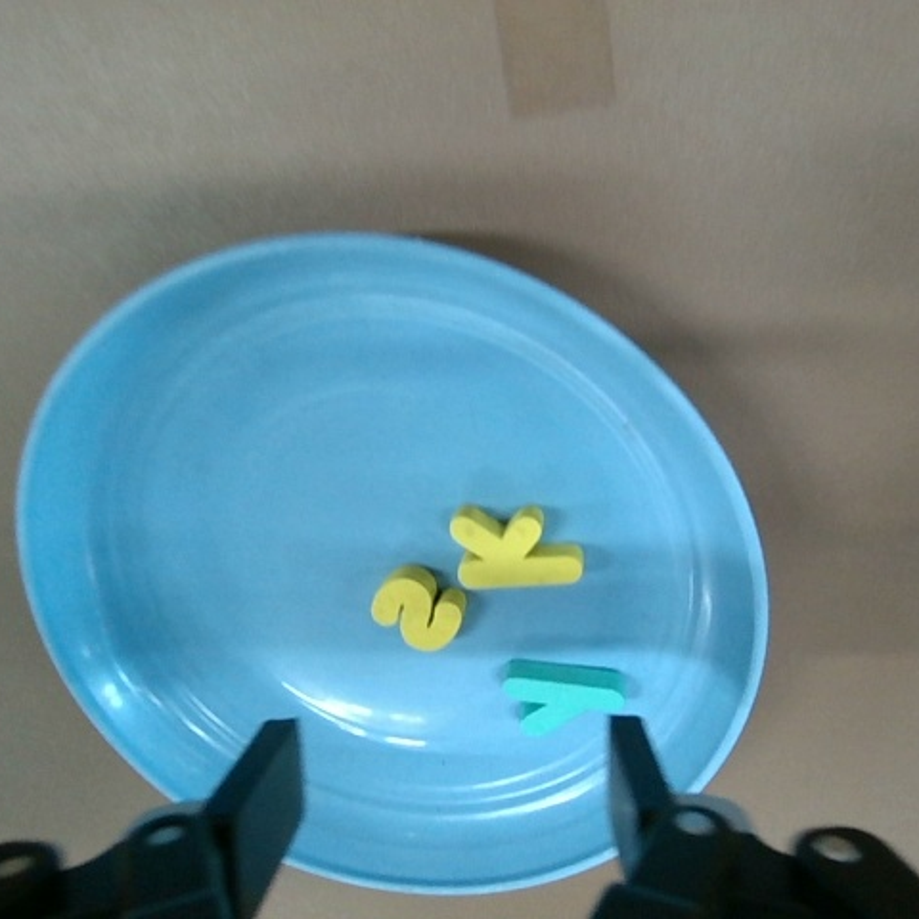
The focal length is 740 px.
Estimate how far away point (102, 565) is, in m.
0.207
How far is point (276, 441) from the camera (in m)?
0.196
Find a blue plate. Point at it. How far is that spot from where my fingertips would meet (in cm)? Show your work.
Where the fingertips would meet: pixel (455, 748), depth ≈ 16.4 cm
Blue plate: pixel (188, 479), depth ≈ 20.1 cm
Forward = object depth - fingertip depth = 20.1 - 16.4 = 3.7 cm
Right of the fingertips ≈ -7.5 cm
Down from the fingertips ≈ -5.9 cm
Total distance = √(forward² + right² + down²) = √(3.7² + (-7.5)² + (-5.9)²) = 10.2 cm
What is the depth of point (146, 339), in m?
0.175
